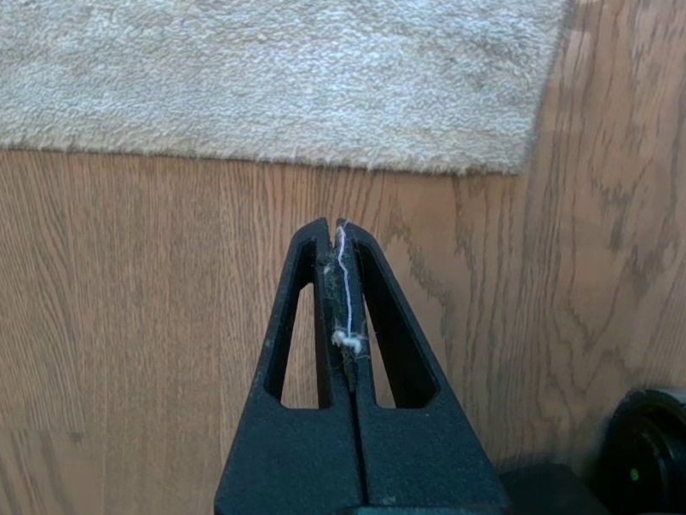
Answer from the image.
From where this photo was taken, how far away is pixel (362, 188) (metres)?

The z-distance from the camera to pixel (362, 188) is 0.444 metres.

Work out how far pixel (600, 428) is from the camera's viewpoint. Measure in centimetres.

From where the picture was taken, pixel (600, 428) is about 55.4 centimetres away.

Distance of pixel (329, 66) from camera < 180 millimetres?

No

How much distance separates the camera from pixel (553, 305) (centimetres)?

Pixel (553, 305) lies at roughly 49.8 centimetres from the camera.

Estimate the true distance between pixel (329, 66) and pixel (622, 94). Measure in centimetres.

The straight-line distance between pixel (329, 66) and pixel (622, 94) is 21.8 centimetres.

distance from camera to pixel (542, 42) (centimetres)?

Pixel (542, 42) appears at a camera distance of 39.6 centimetres.

